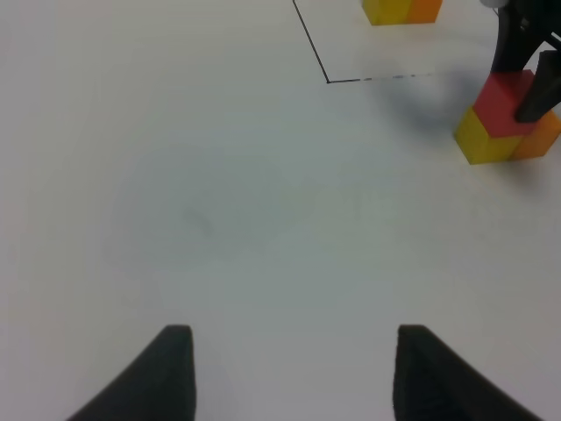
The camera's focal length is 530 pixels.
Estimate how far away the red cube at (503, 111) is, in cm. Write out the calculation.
True size ≈ 5.2 cm
Opposite edges: (502, 73), (505, 136)
Size in pixels = √((505 - 502)² + (136 - 73)²) = 63 px
Distance = focal length × true size / size in pixels = 530 × 5.2 / 63 = 43.7 cm
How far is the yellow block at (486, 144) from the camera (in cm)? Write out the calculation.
True size ≈ 5.1 cm
Opposite edges: (458, 128), (509, 157)
Size in pixels = √((509 - 458)² + (157 - 128)²) = 59 px
Distance = focal length × true size / size in pixels = 530 × 5.1 / 59 = 45.8 cm
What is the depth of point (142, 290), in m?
0.39
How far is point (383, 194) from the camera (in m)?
0.46
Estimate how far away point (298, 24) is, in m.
0.59
